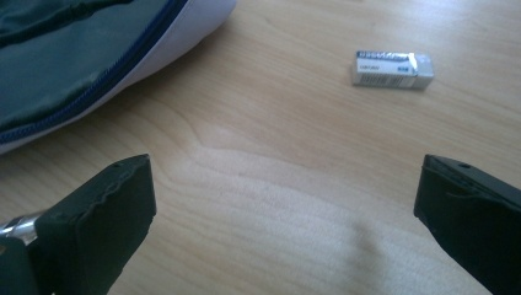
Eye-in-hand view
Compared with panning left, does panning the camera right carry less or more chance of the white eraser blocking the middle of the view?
more
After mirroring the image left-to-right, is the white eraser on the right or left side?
left
